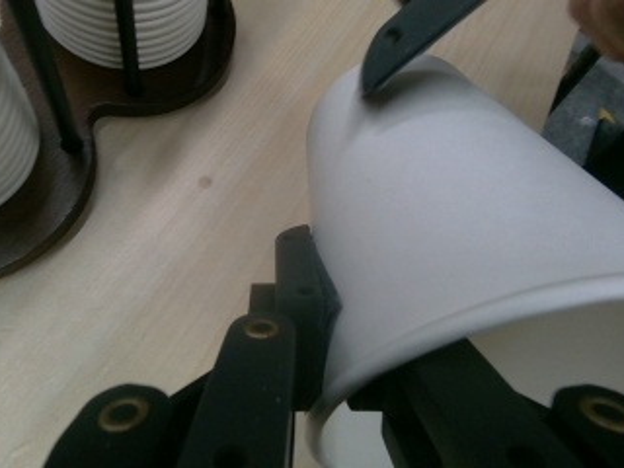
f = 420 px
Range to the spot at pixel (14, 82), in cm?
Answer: about 14.0 cm
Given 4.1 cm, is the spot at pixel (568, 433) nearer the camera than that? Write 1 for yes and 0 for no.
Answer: 0
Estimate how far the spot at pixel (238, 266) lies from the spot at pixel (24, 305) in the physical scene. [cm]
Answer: about 8.7 cm
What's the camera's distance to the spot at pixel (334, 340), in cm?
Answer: about 7.8 cm
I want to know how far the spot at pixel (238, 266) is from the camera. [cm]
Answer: about 18.9 cm
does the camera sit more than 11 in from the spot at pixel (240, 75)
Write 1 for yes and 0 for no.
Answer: 0
